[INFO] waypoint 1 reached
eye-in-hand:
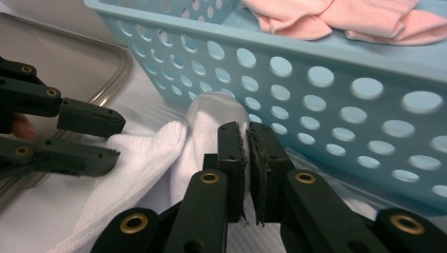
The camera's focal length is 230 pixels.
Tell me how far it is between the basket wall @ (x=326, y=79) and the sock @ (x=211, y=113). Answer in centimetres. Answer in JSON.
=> {"result_cm": 5.2}
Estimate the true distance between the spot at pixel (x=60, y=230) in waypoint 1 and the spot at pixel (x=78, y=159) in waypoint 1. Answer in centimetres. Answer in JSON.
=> {"result_cm": 4.7}
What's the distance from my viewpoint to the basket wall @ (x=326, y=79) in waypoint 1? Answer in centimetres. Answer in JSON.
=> {"result_cm": 8.0}
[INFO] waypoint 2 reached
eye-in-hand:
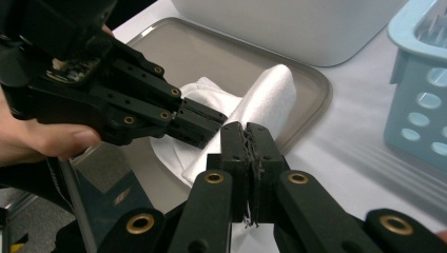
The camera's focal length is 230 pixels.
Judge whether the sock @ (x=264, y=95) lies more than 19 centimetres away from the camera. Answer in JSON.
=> {"result": false}
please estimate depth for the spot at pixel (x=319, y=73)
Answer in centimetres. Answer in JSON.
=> {"result_cm": 19.9}
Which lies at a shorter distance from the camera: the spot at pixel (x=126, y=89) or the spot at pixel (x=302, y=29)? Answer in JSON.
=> {"result": "spot at pixel (x=126, y=89)"}
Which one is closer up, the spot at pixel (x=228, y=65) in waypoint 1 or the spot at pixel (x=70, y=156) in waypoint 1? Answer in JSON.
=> {"result": "spot at pixel (x=228, y=65) in waypoint 1"}
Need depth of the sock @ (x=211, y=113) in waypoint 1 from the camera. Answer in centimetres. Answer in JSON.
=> {"result_cm": 11.0}
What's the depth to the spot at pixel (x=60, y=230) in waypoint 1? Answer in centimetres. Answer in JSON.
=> {"result_cm": 13.8}
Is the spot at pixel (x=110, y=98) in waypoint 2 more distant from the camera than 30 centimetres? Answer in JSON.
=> {"result": false}
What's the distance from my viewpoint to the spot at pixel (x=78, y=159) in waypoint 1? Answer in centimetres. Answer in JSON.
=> {"result_cm": 13.1}
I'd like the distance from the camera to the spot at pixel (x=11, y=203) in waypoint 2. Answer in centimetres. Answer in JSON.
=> {"result_cm": 118.4}
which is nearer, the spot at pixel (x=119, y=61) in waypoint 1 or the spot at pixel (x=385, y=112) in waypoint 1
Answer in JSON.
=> {"result": "spot at pixel (x=385, y=112) in waypoint 1"}
